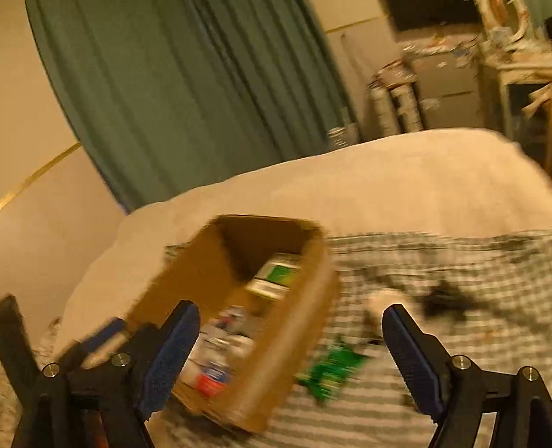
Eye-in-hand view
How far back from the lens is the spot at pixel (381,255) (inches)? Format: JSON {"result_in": 16.9}
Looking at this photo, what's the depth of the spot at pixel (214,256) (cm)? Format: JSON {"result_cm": 48.3}
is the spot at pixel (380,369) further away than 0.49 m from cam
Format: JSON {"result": false}
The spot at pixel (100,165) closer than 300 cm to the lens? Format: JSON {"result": true}
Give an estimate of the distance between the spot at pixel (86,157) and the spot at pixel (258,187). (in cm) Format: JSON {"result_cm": 94.5}
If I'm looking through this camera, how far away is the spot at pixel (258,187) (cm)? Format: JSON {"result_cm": 74.9}
